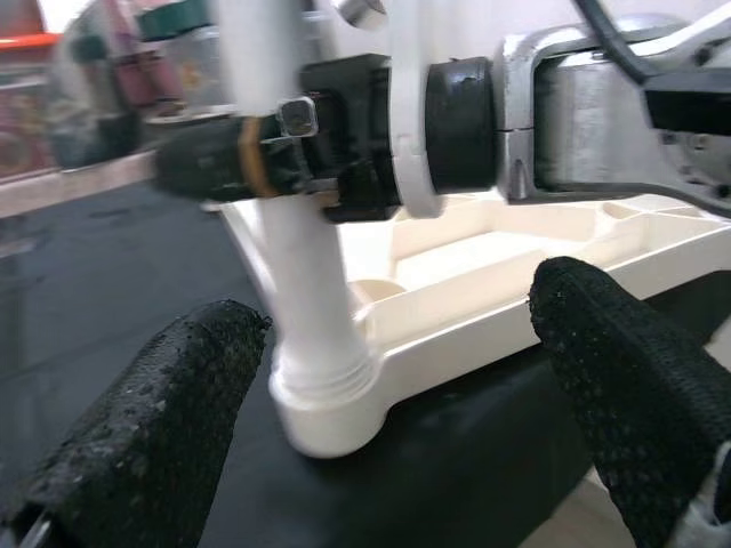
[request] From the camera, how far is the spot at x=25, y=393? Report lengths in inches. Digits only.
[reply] 12.3
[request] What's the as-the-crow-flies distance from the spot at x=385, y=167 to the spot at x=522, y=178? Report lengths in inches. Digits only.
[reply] 1.8
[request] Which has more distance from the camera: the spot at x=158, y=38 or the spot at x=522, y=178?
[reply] spot at x=158, y=38
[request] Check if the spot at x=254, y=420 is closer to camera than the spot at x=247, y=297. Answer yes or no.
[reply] Yes
